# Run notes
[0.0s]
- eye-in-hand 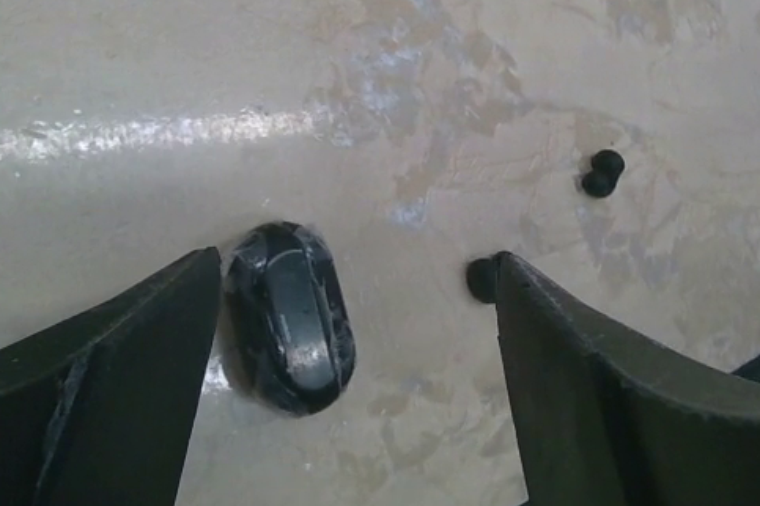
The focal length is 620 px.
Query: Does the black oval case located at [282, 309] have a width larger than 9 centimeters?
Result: No
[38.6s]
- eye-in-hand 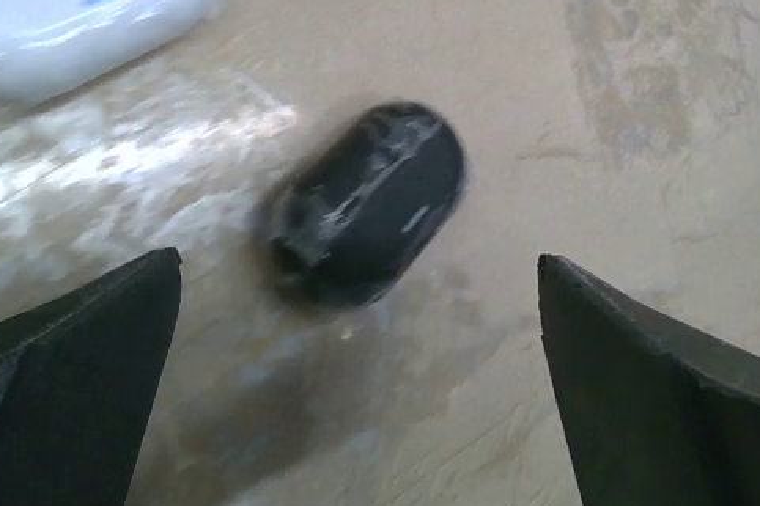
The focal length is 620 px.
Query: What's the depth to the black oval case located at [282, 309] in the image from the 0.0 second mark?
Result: Around 20.0 centimeters
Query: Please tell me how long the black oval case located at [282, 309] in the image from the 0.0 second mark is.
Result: Around 6.4 centimeters
